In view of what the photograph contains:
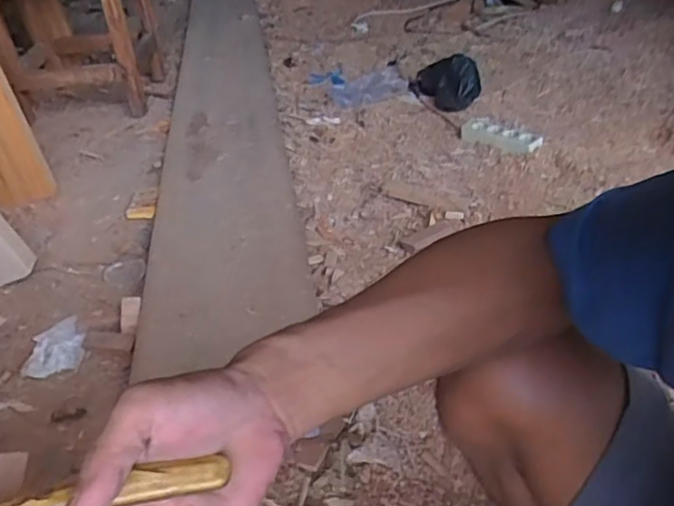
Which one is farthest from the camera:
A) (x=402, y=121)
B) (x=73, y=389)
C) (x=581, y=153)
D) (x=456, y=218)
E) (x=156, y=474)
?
(x=402, y=121)

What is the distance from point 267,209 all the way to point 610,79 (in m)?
1.124

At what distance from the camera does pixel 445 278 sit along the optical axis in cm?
36.8

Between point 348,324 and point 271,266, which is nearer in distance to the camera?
point 348,324

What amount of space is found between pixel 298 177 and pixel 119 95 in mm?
705

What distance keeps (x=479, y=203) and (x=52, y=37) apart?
149.7 cm

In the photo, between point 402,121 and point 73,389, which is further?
point 402,121

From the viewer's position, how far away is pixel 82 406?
0.887 meters

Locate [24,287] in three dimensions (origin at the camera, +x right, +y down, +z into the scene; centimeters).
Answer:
(-55.2, 6.0, 110.2)

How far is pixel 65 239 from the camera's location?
124.5 centimetres

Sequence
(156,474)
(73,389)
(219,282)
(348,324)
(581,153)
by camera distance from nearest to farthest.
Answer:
(156,474) < (348,324) < (73,389) < (219,282) < (581,153)

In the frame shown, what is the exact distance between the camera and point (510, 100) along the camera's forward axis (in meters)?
1.725

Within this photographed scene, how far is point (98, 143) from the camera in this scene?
164.2cm

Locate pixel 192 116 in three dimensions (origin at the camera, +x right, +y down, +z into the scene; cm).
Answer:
(-38.0, -36.0, 164.0)

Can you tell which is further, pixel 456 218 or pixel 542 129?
pixel 542 129

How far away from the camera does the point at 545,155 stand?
142.3cm

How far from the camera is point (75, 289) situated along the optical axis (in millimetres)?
1104

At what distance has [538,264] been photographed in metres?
0.363

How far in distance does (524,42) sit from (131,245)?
1528mm

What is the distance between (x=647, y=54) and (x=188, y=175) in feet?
4.570

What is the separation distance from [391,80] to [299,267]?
3.206 ft

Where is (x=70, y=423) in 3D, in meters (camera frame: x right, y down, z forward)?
(-0.369, 0.235, 0.863)

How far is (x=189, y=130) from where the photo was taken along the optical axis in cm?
161.3
